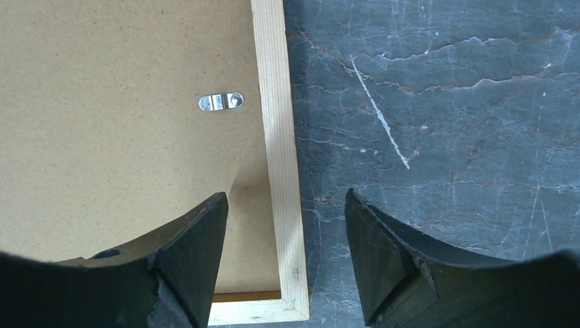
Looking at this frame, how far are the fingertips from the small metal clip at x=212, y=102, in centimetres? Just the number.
6.5
